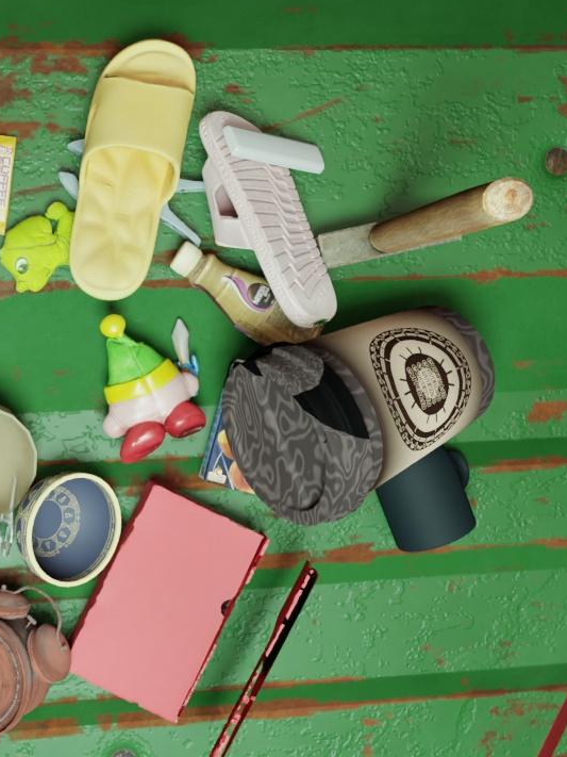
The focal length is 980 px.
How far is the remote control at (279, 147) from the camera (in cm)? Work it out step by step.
Edge pixels: (225, 139), (323, 161)
Physical size across the view ≈ 10.2 cm
Size in the image = sqrt((323 - 225)^2 + (161 - 139)^2) = 100 px
Depth = focal length * physical size / size in the image = 980 * 10.2 / 100 = 100.0 cm
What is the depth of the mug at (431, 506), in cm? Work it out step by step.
Edge pixels: (381, 506), (469, 471)
Physical size across the view ≈ 10.0 cm
Size in the image = sqrt((469 - 381)^2 + (506 - 471)^2) = 95 px
Depth = focal length * physical size / size in the image = 980 * 10.0 / 95 = 103.2 cm
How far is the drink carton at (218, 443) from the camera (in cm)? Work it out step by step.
Edge pixels: (219, 398), (253, 494)
Physical size across the view ≈ 10.6 cm
Size in the image = sqrt((253 - 219)^2 + (494 - 398)^2) = 102 px
Depth = focal length * physical size / size in the image = 980 * 10.6 / 102 = 101.8 cm
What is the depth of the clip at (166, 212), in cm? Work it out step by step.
Edge pixels: (59, 181), (197, 234)
Physical size across the view ≈ 15.2 cm
Size in the image = sqrt((197 - 59)^2 + (234 - 181)^2) = 148 px
Depth = focal length * physical size / size in the image = 980 * 15.2 / 148 = 100.6 cm
